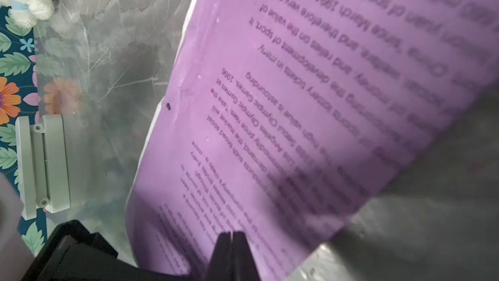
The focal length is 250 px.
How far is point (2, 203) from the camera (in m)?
0.112
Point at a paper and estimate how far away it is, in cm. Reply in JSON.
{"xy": [374, 0], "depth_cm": 7.9}
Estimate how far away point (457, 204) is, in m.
0.069
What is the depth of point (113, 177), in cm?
25.0
